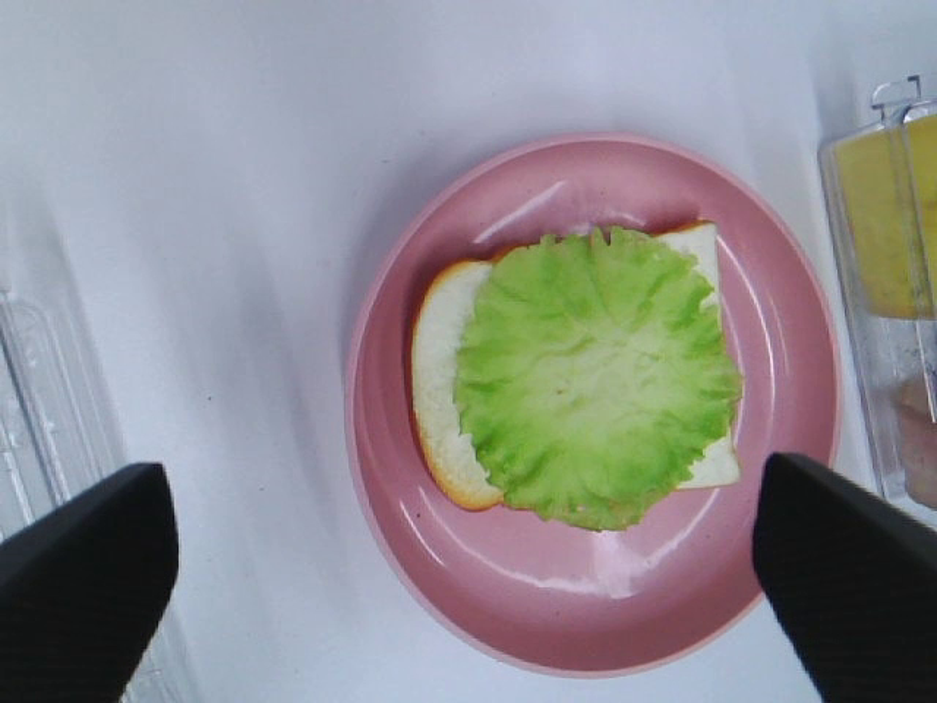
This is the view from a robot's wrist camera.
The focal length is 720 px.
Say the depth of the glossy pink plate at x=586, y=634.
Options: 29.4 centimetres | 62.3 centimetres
29.4 centimetres

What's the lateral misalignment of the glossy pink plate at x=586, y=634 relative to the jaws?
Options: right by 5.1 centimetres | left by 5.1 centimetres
right by 5.1 centimetres

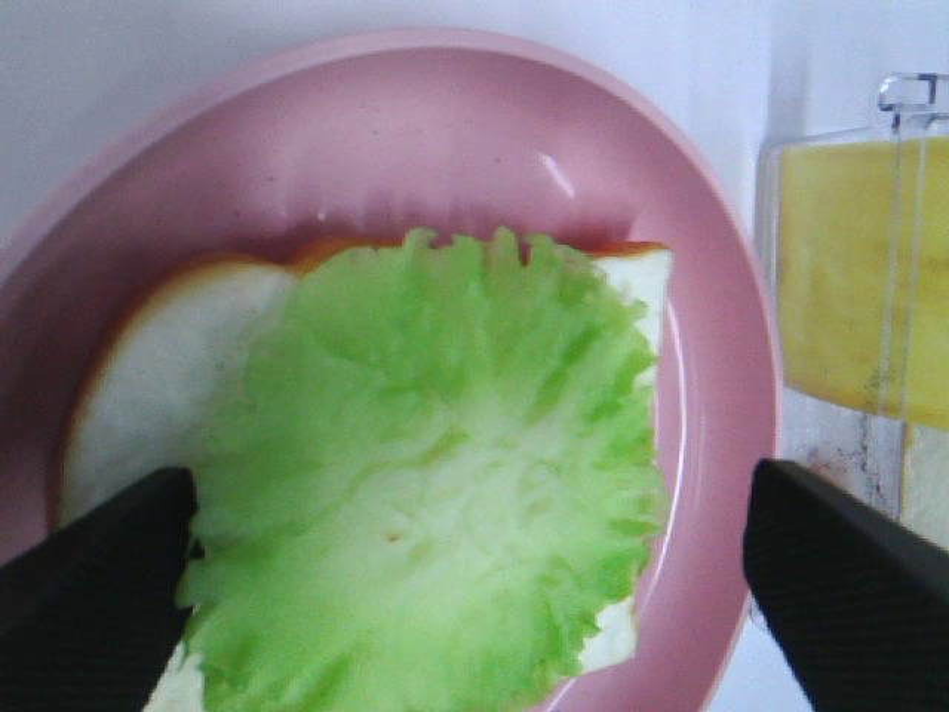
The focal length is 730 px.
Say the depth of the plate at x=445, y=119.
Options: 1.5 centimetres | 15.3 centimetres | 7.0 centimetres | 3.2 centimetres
15.3 centimetres

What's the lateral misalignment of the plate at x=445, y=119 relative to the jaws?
Left by 0.5 centimetres

